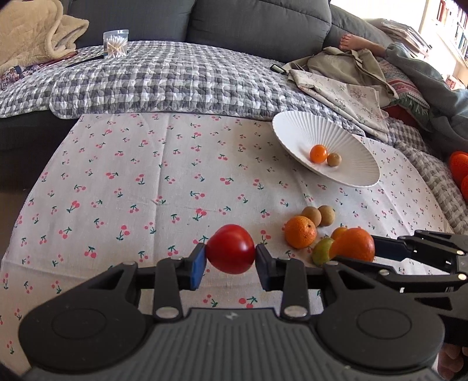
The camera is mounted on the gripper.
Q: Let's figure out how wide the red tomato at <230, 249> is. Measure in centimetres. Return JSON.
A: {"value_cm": 3.4}
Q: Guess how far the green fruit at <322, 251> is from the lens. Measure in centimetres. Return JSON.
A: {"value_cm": 21.9}
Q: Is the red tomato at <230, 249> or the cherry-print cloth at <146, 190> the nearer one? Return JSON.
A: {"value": "red tomato"}
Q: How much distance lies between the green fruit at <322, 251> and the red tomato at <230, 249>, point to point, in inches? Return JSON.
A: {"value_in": 5.2}
